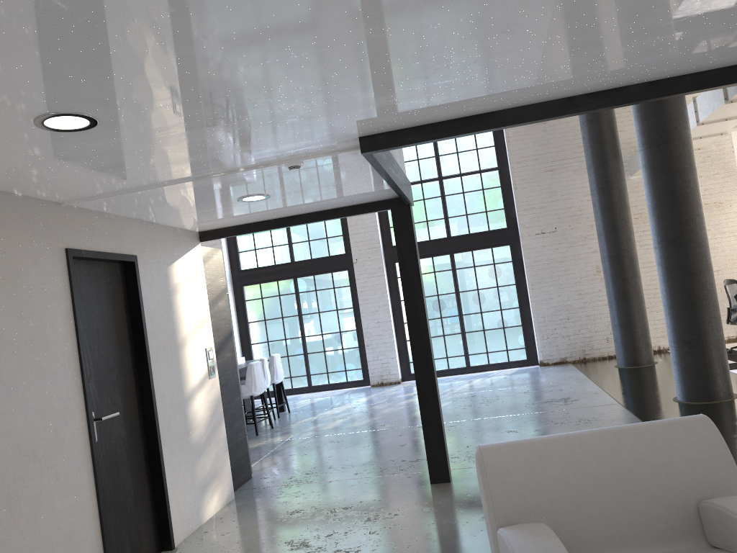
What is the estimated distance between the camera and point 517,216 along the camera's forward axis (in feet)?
36.9

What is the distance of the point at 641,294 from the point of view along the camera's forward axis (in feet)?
31.4

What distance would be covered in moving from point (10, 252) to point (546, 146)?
9.57 meters

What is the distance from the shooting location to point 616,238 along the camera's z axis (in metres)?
9.55

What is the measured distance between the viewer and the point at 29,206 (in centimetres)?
343

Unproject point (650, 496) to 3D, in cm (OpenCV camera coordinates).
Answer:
(110, 82, 249)

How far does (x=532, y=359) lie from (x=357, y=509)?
292 inches

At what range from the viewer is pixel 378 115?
2884mm

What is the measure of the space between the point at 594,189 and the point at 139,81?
8.74m

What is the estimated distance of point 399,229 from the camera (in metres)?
5.04

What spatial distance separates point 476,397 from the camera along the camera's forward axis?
29.0 feet

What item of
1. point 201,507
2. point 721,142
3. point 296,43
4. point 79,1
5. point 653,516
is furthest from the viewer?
point 721,142

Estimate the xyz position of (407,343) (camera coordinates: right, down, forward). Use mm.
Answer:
(728, 1067, 11852)

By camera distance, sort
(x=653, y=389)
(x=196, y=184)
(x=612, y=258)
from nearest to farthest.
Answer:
(x=196, y=184) → (x=653, y=389) → (x=612, y=258)

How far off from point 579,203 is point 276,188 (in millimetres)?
8122

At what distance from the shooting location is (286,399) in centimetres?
988

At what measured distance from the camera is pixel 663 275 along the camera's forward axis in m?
6.67

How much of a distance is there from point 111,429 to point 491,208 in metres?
8.85

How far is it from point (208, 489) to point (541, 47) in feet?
13.3

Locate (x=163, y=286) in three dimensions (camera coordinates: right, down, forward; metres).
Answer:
(-1.52, 0.00, 4.75)

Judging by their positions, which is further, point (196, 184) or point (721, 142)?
point (721, 142)

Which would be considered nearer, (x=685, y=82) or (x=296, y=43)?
(x=296, y=43)

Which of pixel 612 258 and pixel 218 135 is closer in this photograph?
pixel 218 135
